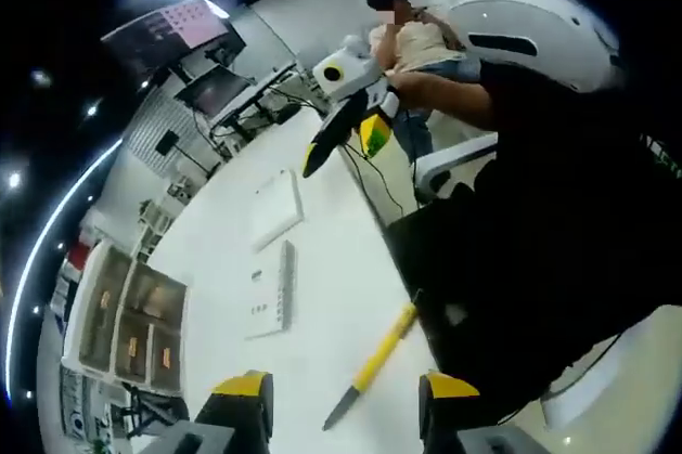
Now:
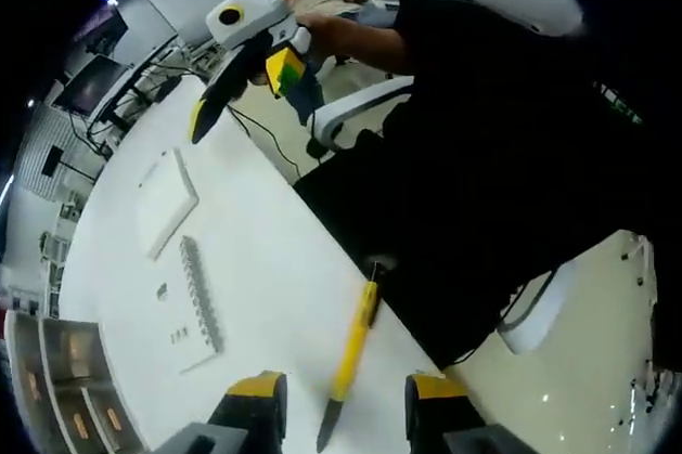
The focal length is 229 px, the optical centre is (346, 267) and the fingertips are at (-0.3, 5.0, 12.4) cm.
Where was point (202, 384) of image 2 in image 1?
[259, 351]
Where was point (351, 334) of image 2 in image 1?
[384, 340]
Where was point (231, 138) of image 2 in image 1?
[338, 175]
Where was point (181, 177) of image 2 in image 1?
[293, 195]
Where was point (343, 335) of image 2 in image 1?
[380, 340]
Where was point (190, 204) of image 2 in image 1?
[296, 219]
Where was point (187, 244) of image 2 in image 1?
[287, 247]
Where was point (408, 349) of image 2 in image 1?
[425, 362]
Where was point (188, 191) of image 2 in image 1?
[296, 208]
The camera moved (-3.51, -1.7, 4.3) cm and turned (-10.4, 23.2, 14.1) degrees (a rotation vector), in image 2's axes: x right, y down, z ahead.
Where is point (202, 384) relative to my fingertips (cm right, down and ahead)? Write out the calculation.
Match in image 1: (259, 351)
Lens distortion: too large to triangulate
Depth by eye ≈ 15.6 cm
Right of the camera ≈ -12.9 cm
Down from the camera ≈ 10.5 cm
From the fingertips = (right, down, depth) − fingertips = (-12.9, 10.5, 15.6) − (-0.3, 5.0, 12.4) = (-12.6, 5.5, 3.2) cm
Between the fingers? no
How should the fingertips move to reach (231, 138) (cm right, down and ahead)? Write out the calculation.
Match in image 1: (338, 175)
Lens distortion: too large to triangulate
Depth by eye ≈ 20.1 cm
Right of the camera ≈ -12.7 cm
Down from the camera ≈ -14.4 cm
From the fingertips = (right, down, depth) − fingertips = (-12.7, -14.4, 20.1) − (-0.3, 5.0, 12.4) = (-12.4, -19.4, 7.7) cm
Between the fingers? no
